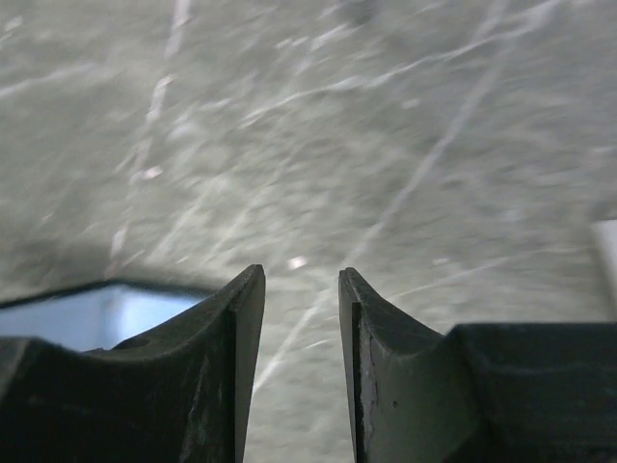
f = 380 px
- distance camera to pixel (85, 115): 0.245 m.
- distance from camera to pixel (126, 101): 0.246 m.
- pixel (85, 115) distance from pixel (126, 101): 0.028 m.
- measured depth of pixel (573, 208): 0.262 m.
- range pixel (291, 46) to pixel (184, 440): 0.242 m.
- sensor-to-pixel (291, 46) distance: 0.250 m.
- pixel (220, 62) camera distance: 0.248 m.
